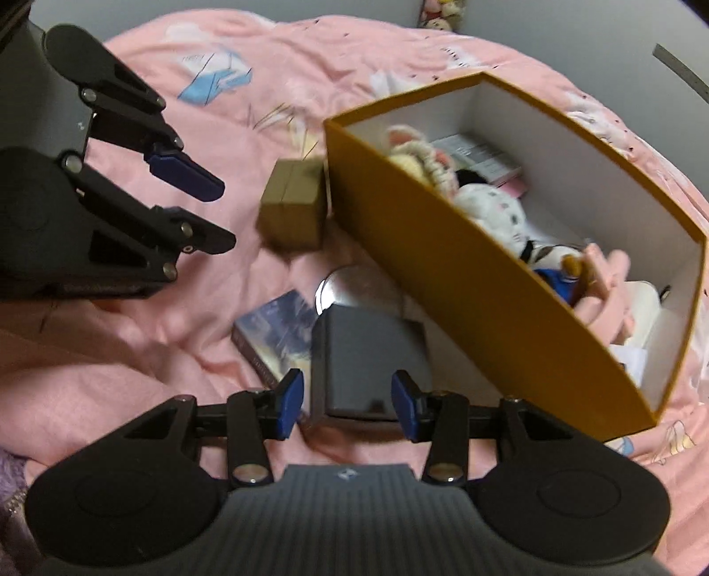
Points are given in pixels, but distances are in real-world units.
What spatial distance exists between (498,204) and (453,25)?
2.195 metres

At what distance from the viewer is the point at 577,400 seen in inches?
6.23

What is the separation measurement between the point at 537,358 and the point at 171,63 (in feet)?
1.419

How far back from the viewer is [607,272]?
0.610 ft

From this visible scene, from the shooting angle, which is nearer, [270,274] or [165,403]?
[165,403]

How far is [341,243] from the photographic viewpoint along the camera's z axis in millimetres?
297

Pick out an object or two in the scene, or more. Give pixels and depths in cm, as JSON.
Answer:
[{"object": "blue-covered book", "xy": [275, 330], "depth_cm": 22.4}, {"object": "tan cardboard box", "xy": [292, 208], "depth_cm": 24.5}, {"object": "orange box", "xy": [465, 310], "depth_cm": 21.7}, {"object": "dark grey box", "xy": [367, 359], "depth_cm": 19.4}]

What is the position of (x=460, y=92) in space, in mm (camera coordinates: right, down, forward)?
(119, -218, 290)

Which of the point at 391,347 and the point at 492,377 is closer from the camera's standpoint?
the point at 391,347

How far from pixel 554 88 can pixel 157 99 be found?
2.610 feet

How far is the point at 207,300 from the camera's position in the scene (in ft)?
0.727

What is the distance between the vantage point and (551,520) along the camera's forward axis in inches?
1.44

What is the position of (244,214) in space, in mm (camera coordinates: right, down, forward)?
(-84, -67, 254)

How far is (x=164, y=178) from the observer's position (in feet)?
0.470

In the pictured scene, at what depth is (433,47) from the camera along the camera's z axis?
1.933 ft

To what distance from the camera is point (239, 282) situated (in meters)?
0.237

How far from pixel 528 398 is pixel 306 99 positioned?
1.274 feet

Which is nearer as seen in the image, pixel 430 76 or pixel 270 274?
pixel 270 274
